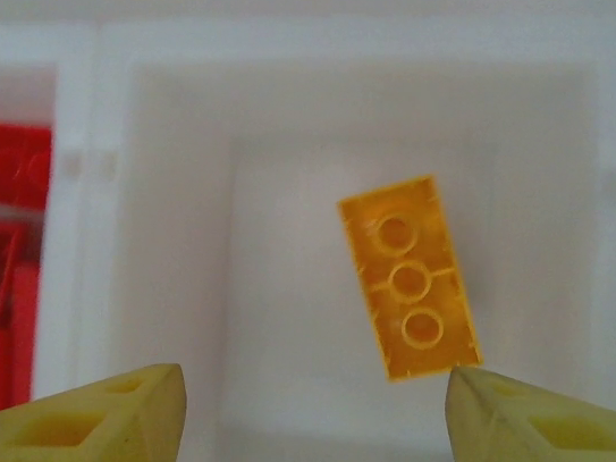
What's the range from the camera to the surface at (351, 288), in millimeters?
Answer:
Roughly 170 mm from the viewpoint.
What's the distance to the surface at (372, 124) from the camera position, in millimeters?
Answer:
Around 148 mm.
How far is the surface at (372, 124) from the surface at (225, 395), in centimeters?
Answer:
11.8 cm
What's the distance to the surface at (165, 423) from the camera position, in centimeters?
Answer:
8.4 cm, roughly.
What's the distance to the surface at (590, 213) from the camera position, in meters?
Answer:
Close to 0.093 m.
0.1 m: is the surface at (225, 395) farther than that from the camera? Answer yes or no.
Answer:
Yes.
